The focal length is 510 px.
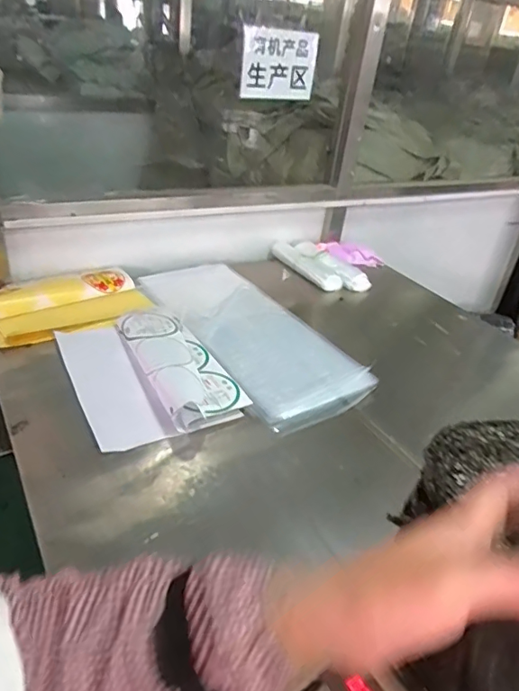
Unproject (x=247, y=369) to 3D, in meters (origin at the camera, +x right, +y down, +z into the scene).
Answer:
(-0.034, 0.066, 1.415)

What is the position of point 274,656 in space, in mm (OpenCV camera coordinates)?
(8, 159, 263)

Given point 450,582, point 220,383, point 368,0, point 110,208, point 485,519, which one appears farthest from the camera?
point 368,0

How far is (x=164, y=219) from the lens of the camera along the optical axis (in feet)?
6.071

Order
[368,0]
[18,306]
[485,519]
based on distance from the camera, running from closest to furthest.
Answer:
[485,519] < [18,306] < [368,0]

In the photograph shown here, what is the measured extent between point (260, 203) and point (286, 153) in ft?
1.437

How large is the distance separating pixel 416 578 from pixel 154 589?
151mm

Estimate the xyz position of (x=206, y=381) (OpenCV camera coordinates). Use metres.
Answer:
(-0.131, 0.089, 1.279)

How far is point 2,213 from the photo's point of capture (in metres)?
1.525

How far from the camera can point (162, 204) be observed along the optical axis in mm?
1797

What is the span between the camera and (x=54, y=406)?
1.519 meters

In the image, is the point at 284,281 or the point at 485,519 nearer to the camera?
the point at 485,519

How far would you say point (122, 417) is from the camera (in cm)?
150.3

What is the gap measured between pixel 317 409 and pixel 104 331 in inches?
25.23

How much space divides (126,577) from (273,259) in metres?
1.834

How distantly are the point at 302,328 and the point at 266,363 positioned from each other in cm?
24.8

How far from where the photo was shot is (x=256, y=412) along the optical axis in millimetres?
1246

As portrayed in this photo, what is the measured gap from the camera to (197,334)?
1.465 metres

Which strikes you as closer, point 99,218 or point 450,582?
point 450,582

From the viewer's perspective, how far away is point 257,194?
80.00 inches

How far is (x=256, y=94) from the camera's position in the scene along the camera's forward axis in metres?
1.875

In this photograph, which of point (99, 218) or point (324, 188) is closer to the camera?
point (99, 218)

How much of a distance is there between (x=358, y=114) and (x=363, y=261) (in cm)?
59.5
